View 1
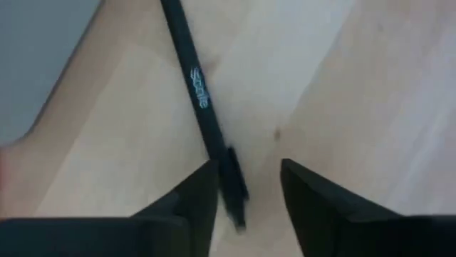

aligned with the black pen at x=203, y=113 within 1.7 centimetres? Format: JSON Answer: {"result": false}
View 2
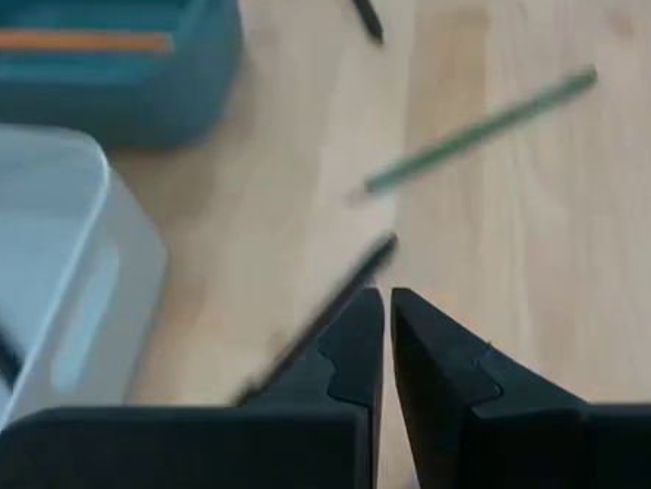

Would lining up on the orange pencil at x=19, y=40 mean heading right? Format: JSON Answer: {"result": false}
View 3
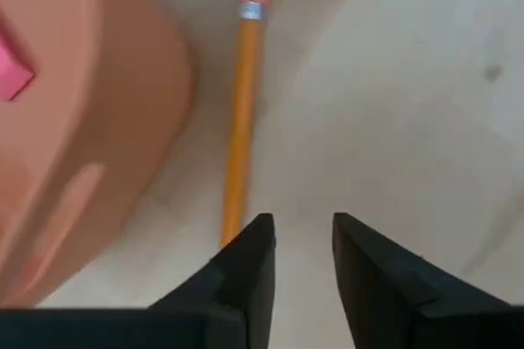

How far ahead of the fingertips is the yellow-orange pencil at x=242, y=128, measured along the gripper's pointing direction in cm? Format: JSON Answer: {"result_cm": 3.7}
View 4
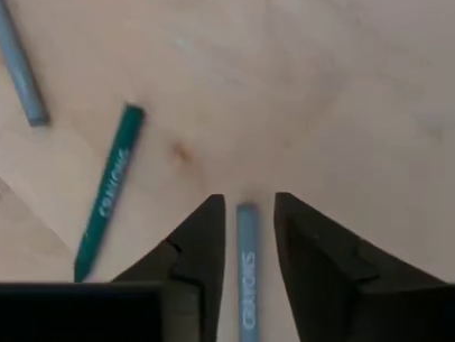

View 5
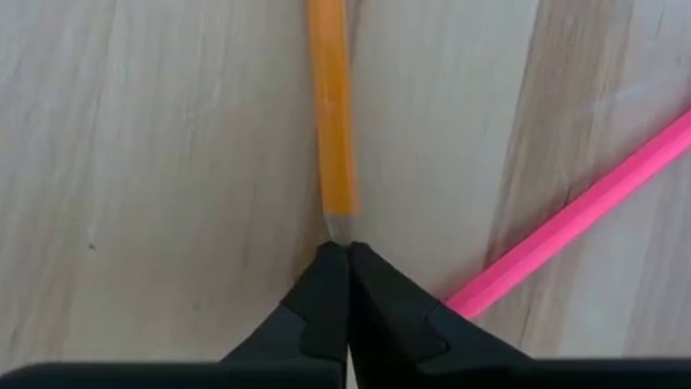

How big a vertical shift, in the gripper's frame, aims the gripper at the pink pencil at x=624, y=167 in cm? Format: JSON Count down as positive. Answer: {"down_cm": -2.4}
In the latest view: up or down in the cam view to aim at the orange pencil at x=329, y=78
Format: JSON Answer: {"result": "up"}
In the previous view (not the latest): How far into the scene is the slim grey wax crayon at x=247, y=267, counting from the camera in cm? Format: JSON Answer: {"result_cm": 15.0}
